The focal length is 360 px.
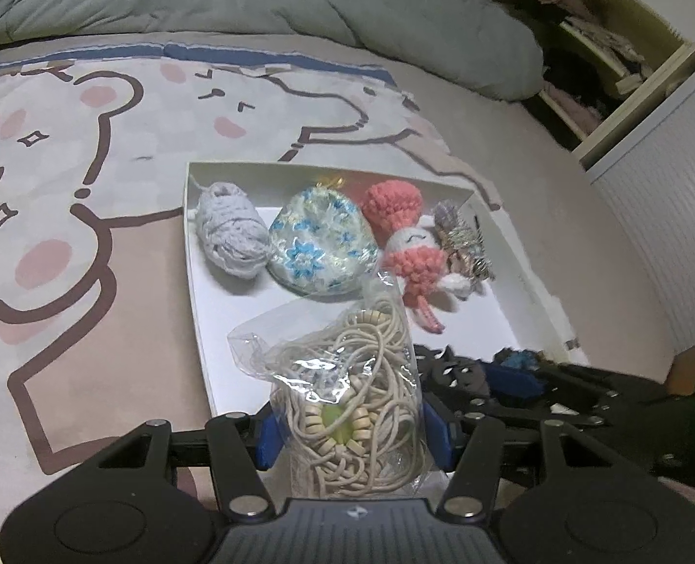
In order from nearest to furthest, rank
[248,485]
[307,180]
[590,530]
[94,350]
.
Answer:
[590,530]
[248,485]
[94,350]
[307,180]

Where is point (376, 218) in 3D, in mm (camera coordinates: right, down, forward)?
(25, -57, 319)

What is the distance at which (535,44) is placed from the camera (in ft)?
2.79

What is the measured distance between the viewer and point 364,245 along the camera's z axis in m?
0.29

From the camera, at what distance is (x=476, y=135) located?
0.67 m

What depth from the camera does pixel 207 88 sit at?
380mm

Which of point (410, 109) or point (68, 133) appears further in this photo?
point (410, 109)

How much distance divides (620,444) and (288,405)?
0.14 m

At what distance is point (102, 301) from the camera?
0.21m

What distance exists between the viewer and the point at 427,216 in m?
0.41

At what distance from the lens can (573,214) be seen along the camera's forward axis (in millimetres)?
700

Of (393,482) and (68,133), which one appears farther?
(68,133)

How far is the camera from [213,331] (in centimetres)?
23.3

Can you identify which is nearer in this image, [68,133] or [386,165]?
[68,133]

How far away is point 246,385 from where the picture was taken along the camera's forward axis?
222mm

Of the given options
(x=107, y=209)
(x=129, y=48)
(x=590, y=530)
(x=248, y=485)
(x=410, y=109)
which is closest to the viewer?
(x=590, y=530)

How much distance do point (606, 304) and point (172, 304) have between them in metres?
0.69

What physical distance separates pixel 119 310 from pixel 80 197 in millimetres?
117

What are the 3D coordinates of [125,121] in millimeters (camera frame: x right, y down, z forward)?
(-228, -171, 298)

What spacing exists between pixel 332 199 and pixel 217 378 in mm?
170

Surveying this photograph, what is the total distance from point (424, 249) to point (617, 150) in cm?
101.3

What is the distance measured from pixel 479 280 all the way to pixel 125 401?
0.35 metres

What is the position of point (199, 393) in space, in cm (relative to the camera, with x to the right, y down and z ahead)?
(-9.3, 6.8, 20.5)
